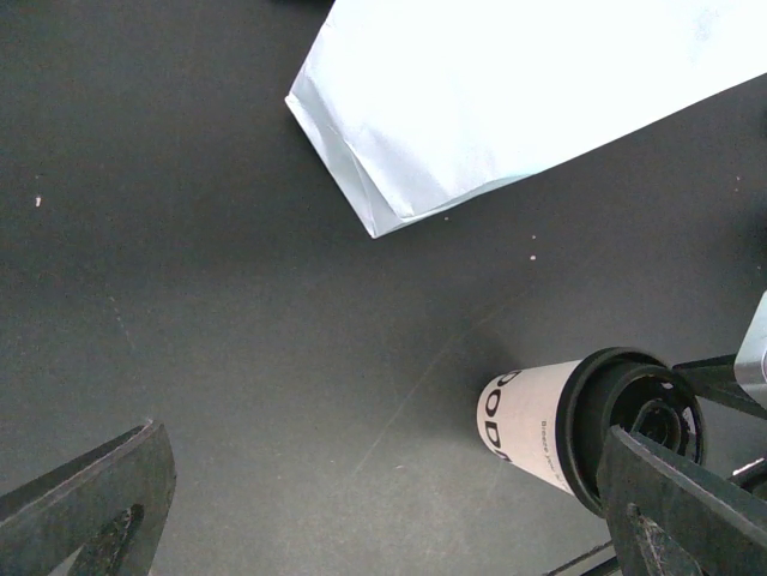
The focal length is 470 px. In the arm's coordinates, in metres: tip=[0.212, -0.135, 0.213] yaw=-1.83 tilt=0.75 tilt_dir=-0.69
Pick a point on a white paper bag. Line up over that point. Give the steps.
White paper bag: pixel (429, 102)
Where the gripper would land: (265, 414)
Offset right in the picture ≈ 0.048 m
Offset up in the picture ≈ 0.140 m
Picture right, in the arm's axes = (cos(yaw), sin(yaw)) = (cos(-1.83), sin(-1.83)) = (-0.256, -0.967)
Picture up, in the arm's axes = (-sin(yaw), cos(yaw)) = (0.967, -0.256)
Move = offset right · picture right + offset up · picture up = 0.048 · (-0.256, -0.967) + 0.140 · (0.967, -0.256) = (0.123, -0.082) m
New position = tip + move = (0.212, -0.135) + (0.123, -0.082) = (0.335, -0.217) m
Length of the move = √(0.123² + (-0.082)²) = 0.148 m
Lined up before moving (within 0.02 m)? 0.148 ≥ 0.02, so no
